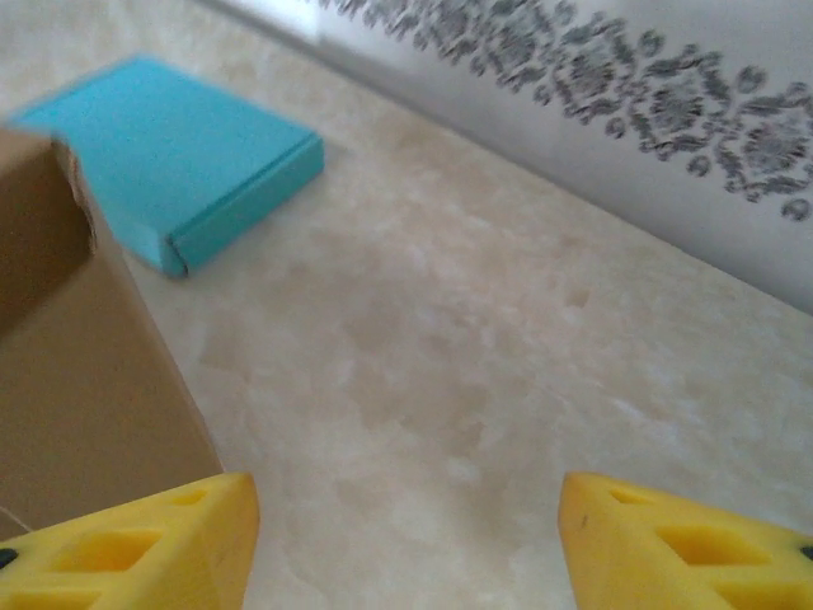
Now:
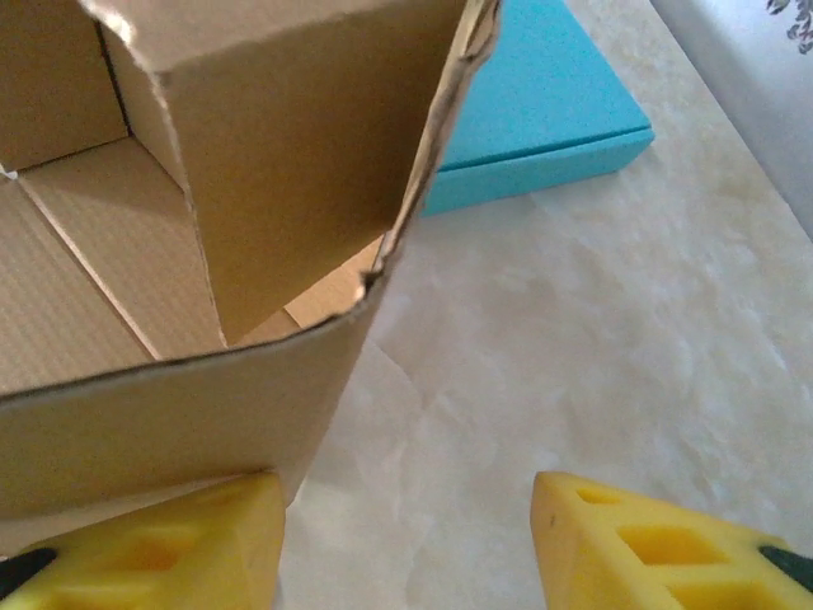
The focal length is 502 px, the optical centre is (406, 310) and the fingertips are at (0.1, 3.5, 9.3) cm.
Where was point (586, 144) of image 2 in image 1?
[275, 165]
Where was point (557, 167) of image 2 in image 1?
[268, 189]
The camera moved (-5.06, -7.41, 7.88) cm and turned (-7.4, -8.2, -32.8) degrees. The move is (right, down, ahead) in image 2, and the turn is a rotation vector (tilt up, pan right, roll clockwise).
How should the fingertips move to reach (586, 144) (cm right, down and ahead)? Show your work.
Match in image 1: (275, 165)
Lens distortion: small
Without the rotation = (275, 165) rotated by (7.4, 8.2, 32.8) degrees = (462, 67)
Disparity in x = 462 - 586 = -124 px
Pixels from centre = 462 - 406 = 56 px
Depth = (focal length · move right - pixels from centre · move ahead) / disparity = (502 · (-5.06) - 56 · 7.88) / (-124) = (-2540.12 - 441.28) / (-124) = -2981.4 / (-124) = 24.0 cm
Right of the camera = (x - centre x) · depth / focal length = (586 - 406) · 24.0 / 502 = 8.6 cm
Down from the camera = (y - centre y) · depth / focal length = (144 - 310) · 24.0 / 502 = -7.9 cm
From the fingertips = (right, down, depth) - fingertips = (8.6, -7.9, 24.0) - (0.1, 3.5, 9.3) = (8.5, -11.4, 14.7) cm
Between the fingers? no
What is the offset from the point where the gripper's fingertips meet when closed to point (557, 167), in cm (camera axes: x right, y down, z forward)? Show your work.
Match in image 1: (268, 189)
Lens distortion: small
Without the rotation = (268, 189) rotated by (7.4, 8.2, 32.8) degrees = (442, 86)
Disparity in x = 442 - 557 = -115 px
Pixels from centre = 442 - 406 = 36 px
Depth = (focal length · move right - pixels from centre · move ahead) / disparity = (502 · (-5.06) - 36 · 7.88) / (-115) = (-2540.12 - 283.68) / (-115) = -2823.8 / (-115) = 24.6 cm
Right of the camera = (x - centre x) · depth / focal length = (557 - 406) · 24.6 / 502 = 7.4 cm
Down from the camera = (y - centre y) · depth / focal length = (167 - 310) · 24.6 / 502 = -7.0 cm
From the fingertips = (right, down, depth) - fingertips = (7.4, -7.0, 24.6) - (0.1, 3.5, 9.3) = (7.3, -10.5, 15.3) cm
Between the fingers? no
